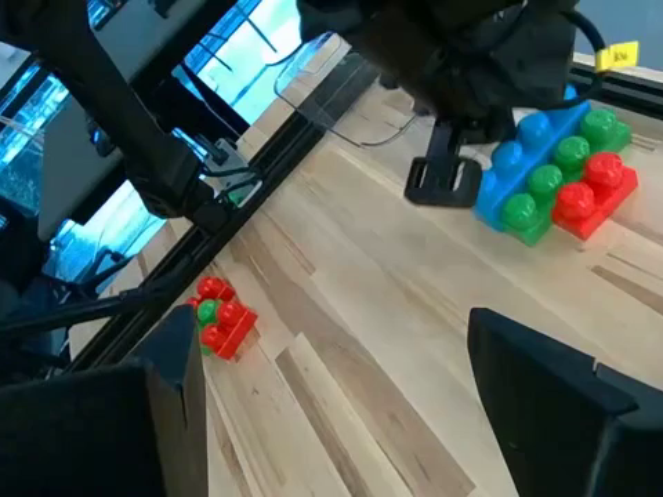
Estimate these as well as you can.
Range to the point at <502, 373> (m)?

0.086 meters

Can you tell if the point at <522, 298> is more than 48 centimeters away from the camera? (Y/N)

N

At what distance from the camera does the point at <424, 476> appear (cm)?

34.3 centimeters

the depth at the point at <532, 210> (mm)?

361 millimeters

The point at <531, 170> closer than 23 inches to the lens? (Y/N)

Y

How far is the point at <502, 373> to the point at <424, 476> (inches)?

11.9 inches

